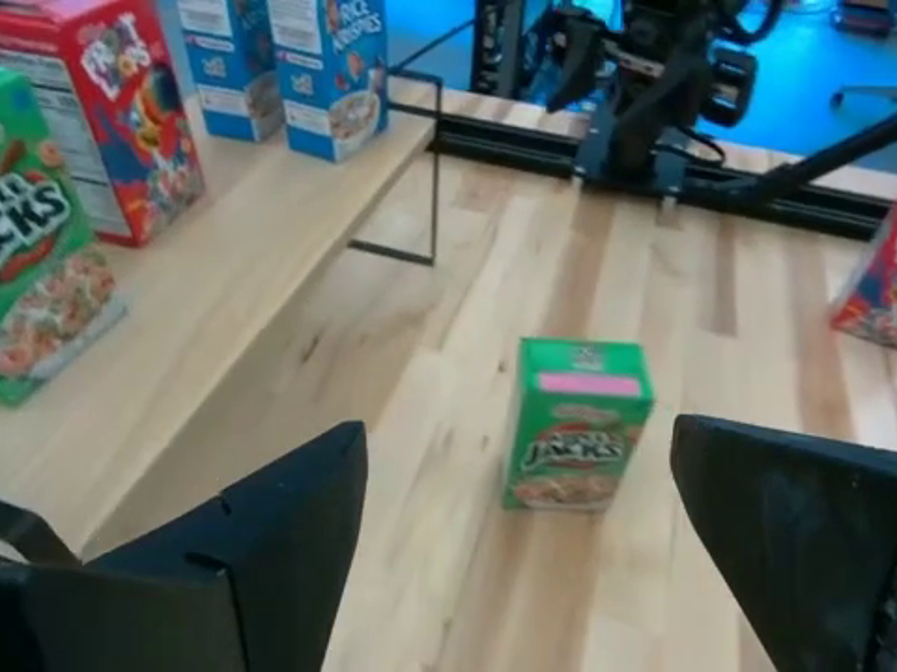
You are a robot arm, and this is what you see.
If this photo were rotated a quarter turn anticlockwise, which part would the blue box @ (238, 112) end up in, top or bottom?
bottom
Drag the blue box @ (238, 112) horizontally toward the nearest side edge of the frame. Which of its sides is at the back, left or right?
right
